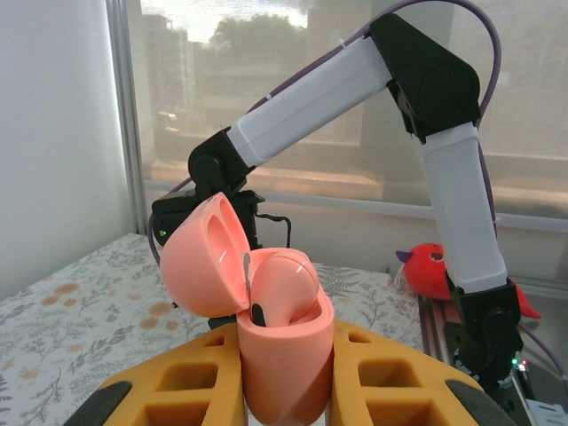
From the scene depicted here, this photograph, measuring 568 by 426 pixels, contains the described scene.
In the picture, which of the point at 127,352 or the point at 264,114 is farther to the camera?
the point at 127,352

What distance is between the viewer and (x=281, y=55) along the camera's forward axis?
74.9 cm

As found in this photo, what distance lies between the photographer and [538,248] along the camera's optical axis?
722 millimetres

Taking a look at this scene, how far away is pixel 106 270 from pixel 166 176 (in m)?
0.303

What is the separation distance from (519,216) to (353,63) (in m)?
0.579

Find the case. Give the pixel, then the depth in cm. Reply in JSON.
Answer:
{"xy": [285, 354], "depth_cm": 6.7}

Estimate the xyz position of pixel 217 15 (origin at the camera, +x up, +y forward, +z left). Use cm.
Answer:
(43.0, 75.5, 13.6)

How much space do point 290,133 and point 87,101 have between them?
61.4 centimetres

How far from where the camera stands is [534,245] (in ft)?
2.372

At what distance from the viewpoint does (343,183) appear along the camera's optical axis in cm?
81.5

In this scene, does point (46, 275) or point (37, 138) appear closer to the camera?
point (37, 138)

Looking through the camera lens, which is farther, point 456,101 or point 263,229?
point 263,229

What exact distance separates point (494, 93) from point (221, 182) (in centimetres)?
59.9

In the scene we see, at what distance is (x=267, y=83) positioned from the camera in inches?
30.60

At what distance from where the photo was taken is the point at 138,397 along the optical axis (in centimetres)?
6.2

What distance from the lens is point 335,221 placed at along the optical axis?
2.768ft

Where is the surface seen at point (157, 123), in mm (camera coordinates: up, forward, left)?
(226, 879, 310)

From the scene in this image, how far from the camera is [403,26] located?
0.323 m
